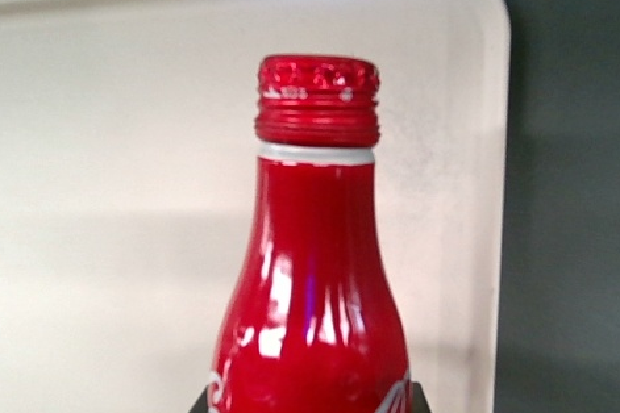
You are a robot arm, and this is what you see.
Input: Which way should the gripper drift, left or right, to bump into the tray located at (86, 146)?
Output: left
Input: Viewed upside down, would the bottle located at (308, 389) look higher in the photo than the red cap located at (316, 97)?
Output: yes
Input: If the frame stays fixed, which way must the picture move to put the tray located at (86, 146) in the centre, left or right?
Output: right
